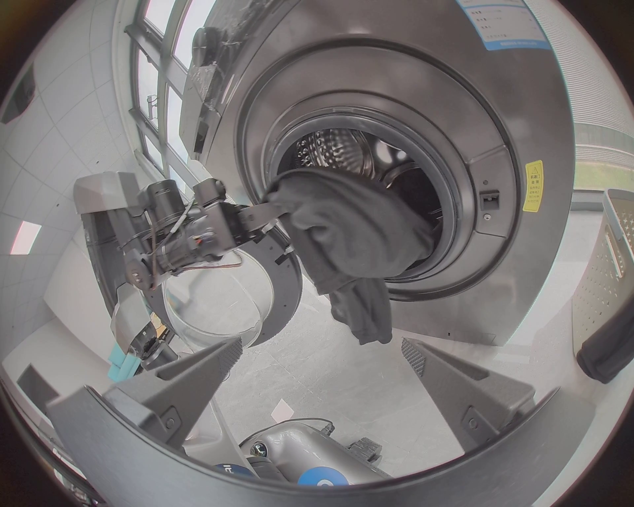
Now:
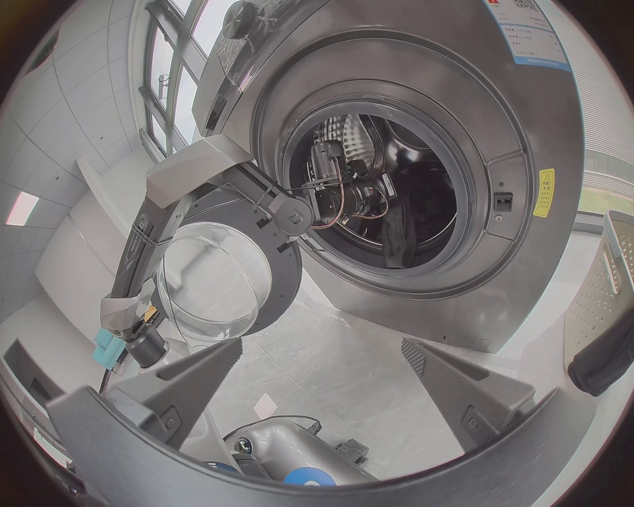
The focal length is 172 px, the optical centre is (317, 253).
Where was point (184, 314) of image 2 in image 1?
[192, 330]
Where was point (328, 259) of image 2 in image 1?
hidden
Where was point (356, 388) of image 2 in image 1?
[366, 390]
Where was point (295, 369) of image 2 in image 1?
[305, 374]
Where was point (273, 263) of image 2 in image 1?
[273, 275]
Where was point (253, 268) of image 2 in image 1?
[255, 281]
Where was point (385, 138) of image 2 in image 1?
[371, 140]
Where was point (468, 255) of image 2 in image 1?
[461, 255]
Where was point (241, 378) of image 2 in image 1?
[255, 386]
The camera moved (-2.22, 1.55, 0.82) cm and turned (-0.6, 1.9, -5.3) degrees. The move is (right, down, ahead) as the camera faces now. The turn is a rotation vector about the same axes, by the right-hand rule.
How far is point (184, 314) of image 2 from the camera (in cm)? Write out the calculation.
In image 1: (192, 330)
Lens distortion: too large to triangulate
Depth by eye ~ 39.6 cm
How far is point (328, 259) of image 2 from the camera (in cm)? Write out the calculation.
In image 1: hidden, so can't triangulate
Depth by eye ~ 44.6 cm
